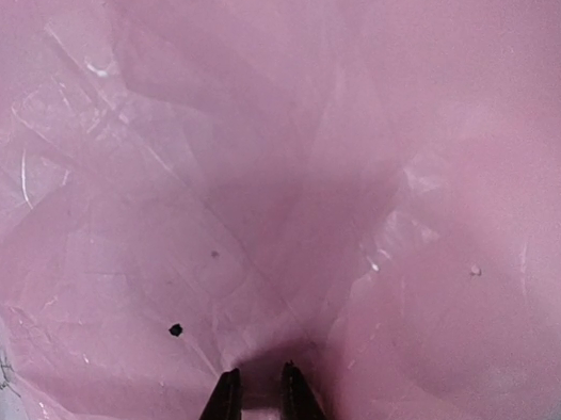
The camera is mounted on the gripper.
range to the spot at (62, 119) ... 134 millimetres
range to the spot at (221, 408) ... 73 millimetres
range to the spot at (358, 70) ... 93 millimetres
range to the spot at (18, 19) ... 158 millimetres
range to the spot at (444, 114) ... 85 millimetres
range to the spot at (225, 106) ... 108 millimetres
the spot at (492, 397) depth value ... 77 millimetres
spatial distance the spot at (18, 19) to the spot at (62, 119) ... 99 millimetres
